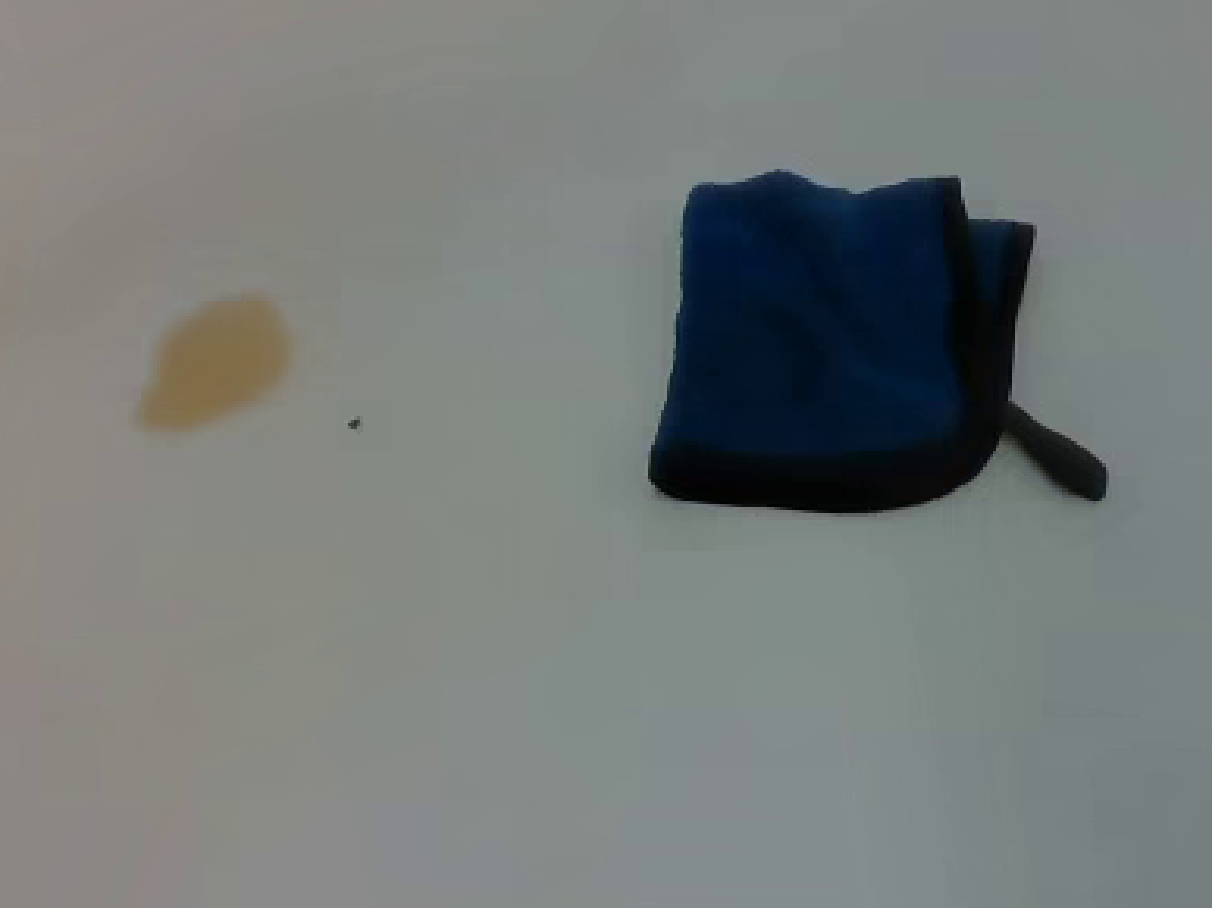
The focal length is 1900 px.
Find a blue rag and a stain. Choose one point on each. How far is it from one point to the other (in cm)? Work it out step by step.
Blue rag: at (847, 330), depth ≈ 59.1 cm
Stain: at (227, 355), depth ≈ 61.5 cm
Offset across the image ≈ 19.9 cm
Depth offset = 61.5 − 59.1 = 2.4 cm
Straight-line distance = √(offset across the image² + depth offset²) = √(19.9² + 2.4²) = 20.0 cm
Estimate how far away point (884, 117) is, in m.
0.66
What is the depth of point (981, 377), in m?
0.58
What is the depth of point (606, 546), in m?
0.57
